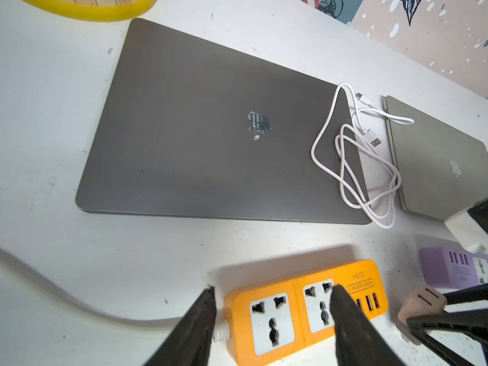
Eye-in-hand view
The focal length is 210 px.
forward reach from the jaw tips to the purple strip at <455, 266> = 12.6 centimetres
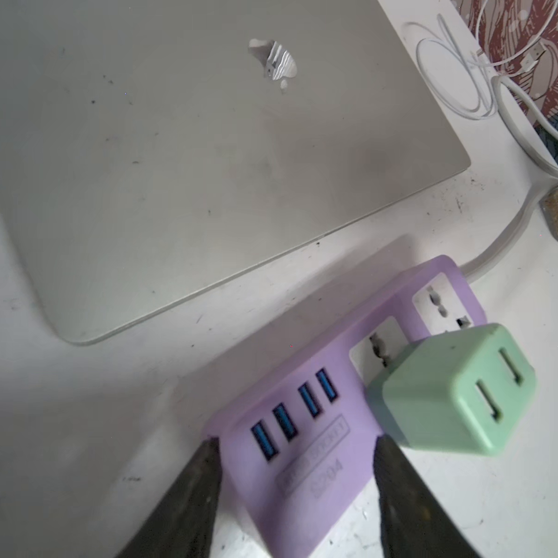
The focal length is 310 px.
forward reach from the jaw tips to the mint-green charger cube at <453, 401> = 0.6 centimetres
